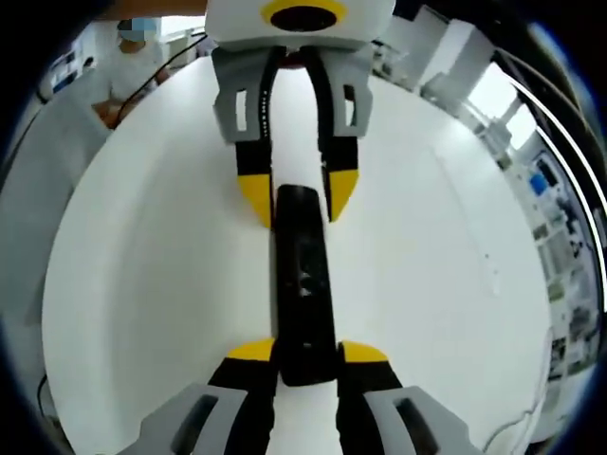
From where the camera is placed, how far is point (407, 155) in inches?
10.26

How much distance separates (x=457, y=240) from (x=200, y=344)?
29.8 cm

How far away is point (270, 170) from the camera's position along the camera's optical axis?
12.1 cm

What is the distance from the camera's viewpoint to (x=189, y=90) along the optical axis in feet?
0.80

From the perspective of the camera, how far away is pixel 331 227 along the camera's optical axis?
171 mm

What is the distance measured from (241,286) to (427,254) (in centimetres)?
18.2

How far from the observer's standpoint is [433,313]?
0.16 metres

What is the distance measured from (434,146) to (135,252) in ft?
1.64

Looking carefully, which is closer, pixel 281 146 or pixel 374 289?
pixel 374 289

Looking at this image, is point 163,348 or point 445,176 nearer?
point 163,348

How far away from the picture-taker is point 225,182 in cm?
17.0

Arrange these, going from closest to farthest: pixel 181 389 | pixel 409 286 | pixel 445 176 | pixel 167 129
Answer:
pixel 181 389
pixel 409 286
pixel 167 129
pixel 445 176

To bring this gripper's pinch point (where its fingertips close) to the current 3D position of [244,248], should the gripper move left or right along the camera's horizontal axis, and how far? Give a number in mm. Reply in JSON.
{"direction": "left", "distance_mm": 57}

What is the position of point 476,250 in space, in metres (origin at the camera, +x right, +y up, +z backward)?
(0.249, -0.011, -0.213)

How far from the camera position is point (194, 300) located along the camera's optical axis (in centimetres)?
12.3

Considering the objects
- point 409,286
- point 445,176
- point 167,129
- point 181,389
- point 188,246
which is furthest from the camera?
point 445,176

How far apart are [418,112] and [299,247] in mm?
564

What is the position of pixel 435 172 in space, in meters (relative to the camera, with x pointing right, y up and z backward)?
(0.216, 0.117, -0.266)

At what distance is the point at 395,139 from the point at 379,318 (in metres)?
0.28

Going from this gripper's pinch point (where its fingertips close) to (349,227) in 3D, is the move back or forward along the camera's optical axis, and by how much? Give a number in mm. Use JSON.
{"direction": "forward", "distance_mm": 48}

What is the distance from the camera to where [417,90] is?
1.48 metres

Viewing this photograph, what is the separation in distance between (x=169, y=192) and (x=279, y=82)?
0.31 metres

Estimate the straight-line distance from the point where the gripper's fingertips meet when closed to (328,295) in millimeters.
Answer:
22

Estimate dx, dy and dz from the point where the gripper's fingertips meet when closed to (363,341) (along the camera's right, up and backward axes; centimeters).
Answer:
(3.3, -2.0, -0.7)

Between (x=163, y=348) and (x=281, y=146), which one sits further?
(x=281, y=146)

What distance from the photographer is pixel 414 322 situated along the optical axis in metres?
0.15

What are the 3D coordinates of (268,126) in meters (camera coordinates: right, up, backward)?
(-0.023, 0.074, -0.111)
